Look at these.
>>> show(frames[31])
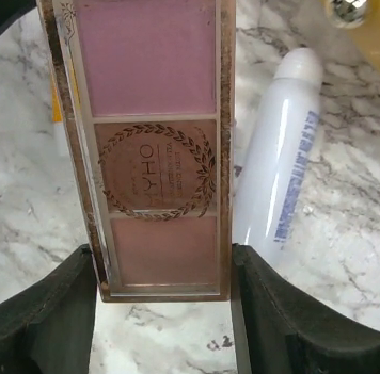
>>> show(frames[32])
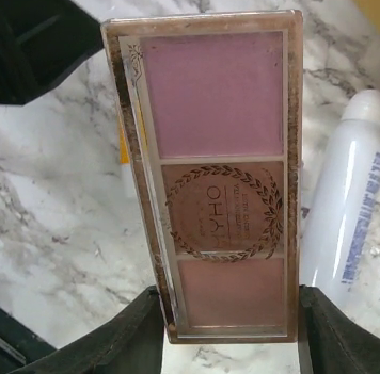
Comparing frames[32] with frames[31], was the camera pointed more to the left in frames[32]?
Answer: yes
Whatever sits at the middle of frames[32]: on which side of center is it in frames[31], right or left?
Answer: left
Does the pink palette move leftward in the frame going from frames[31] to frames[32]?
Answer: no
